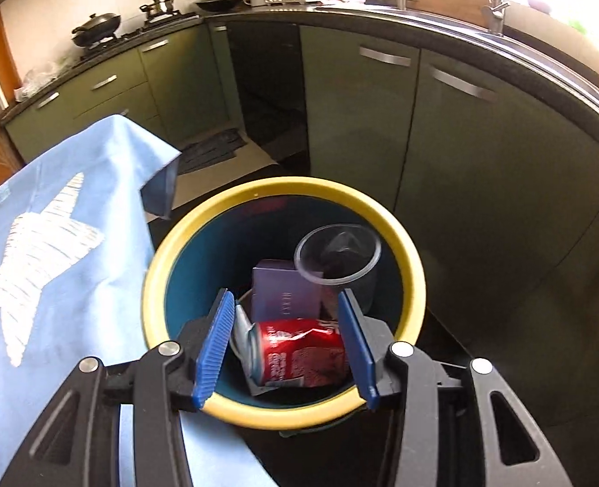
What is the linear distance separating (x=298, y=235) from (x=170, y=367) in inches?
9.69

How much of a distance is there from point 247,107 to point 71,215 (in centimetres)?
120.5

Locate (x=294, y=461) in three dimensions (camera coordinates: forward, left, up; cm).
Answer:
(59.0, 0.3, -60.1)

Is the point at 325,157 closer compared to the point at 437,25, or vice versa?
the point at 437,25

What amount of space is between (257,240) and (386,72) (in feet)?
1.471

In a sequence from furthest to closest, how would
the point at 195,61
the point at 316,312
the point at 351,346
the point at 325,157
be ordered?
1. the point at 195,61
2. the point at 325,157
3. the point at 316,312
4. the point at 351,346

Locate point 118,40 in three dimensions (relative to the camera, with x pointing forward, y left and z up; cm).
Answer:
(99.0, 100.5, 113.7)

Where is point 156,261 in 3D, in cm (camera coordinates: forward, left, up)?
(23.0, 13.0, -1.8)

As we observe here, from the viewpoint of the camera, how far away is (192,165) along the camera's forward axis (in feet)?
4.772

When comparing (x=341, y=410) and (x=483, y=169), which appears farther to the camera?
(x=483, y=169)

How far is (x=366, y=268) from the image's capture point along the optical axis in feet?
0.729

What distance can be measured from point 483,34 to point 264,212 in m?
0.693

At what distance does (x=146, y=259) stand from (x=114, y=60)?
140.6cm

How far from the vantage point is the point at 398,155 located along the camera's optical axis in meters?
0.592

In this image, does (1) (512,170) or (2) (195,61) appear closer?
(1) (512,170)

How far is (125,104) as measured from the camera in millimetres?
1140

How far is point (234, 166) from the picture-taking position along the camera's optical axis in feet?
4.643

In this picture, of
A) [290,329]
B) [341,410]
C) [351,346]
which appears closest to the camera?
[351,346]

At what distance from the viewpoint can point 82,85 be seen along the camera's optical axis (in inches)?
36.05

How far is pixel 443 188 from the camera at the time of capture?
1.707 feet

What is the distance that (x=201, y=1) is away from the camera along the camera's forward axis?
1080 millimetres

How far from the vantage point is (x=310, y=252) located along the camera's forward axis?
0.275m

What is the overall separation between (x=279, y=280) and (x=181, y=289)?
10.4 cm
